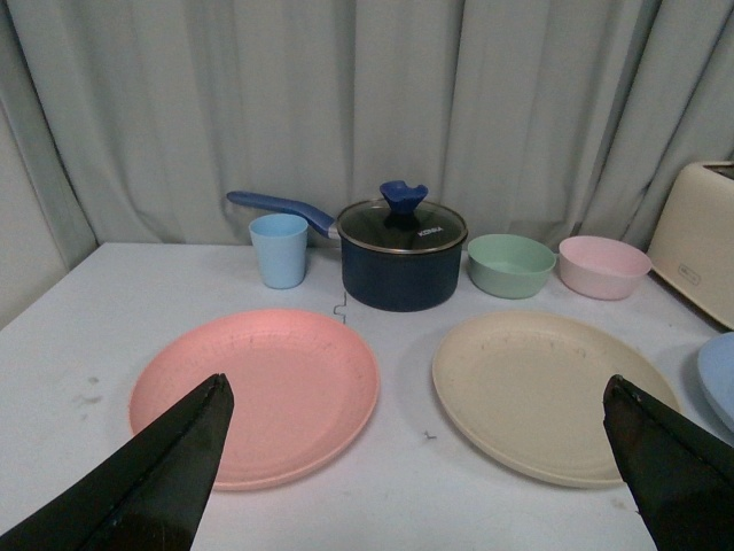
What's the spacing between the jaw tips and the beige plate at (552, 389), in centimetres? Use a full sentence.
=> The beige plate at (552, 389) lies roughly 40.3 cm from the fingertips.
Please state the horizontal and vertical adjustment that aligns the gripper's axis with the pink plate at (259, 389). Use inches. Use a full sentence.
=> The in-plane displacement from the gripper axis to the pink plate at (259, 389) amounts to 4.5 in to the left and 9.7 in down.
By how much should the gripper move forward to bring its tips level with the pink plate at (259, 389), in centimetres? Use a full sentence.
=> The along-axis distance from the fingertips to the pink plate at (259, 389) works out to 26.0 cm.
